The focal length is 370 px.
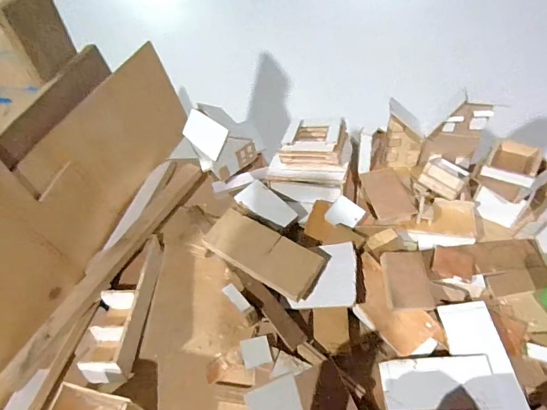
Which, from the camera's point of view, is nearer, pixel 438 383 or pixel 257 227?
pixel 438 383

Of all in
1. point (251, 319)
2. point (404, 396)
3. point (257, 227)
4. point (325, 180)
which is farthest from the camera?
point (325, 180)

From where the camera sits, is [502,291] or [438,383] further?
[502,291]

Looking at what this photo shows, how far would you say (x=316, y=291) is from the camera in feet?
1.685

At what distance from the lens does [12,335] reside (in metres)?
0.472

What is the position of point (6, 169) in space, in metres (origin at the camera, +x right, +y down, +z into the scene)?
(-0.336, -0.045, 0.463)

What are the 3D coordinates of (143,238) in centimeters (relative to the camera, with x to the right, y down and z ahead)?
(-20.0, 5.2, 56.9)

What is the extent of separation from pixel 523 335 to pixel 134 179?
64.0 cm

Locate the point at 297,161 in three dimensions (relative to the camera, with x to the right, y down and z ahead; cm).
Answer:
(3.8, -7.1, 60.7)

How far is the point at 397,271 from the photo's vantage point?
1.628ft

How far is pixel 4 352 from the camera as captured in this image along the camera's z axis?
464 mm

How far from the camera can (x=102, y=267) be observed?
1.725 ft

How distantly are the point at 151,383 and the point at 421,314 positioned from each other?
1.183 ft

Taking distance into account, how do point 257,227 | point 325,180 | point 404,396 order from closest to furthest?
1. point 404,396
2. point 257,227
3. point 325,180

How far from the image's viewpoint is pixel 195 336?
52.0 cm

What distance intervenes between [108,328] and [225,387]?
0.167 metres

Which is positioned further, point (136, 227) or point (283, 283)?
point (136, 227)

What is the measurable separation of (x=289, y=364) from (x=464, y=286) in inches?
10.19

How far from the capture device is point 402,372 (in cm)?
44.4

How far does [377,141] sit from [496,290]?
27.9cm

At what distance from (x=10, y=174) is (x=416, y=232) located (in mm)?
564

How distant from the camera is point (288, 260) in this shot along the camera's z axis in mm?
530

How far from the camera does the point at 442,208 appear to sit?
0.580 meters
